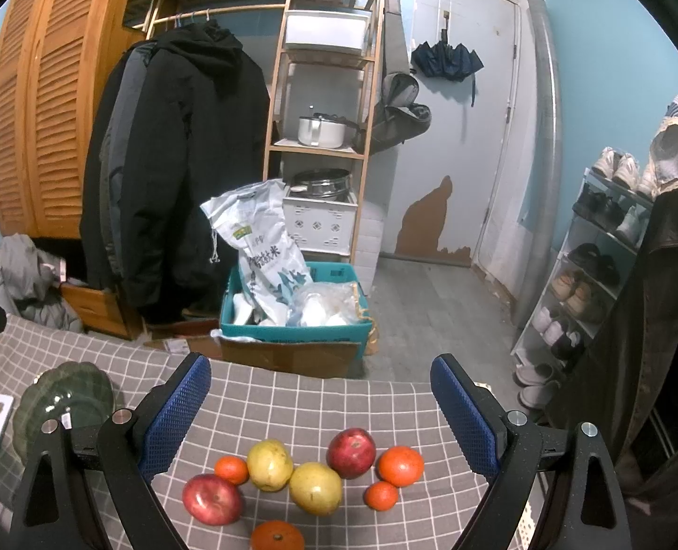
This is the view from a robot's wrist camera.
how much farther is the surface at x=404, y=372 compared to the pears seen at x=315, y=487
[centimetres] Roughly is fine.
74 cm.

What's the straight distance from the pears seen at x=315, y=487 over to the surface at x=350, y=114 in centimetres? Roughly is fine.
113 cm.

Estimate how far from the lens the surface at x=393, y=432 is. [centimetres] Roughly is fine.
42 cm.

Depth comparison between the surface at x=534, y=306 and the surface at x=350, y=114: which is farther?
The surface at x=534, y=306.

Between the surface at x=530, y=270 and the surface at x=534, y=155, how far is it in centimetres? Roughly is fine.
68 cm.

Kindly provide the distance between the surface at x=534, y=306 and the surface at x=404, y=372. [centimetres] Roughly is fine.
84 cm.

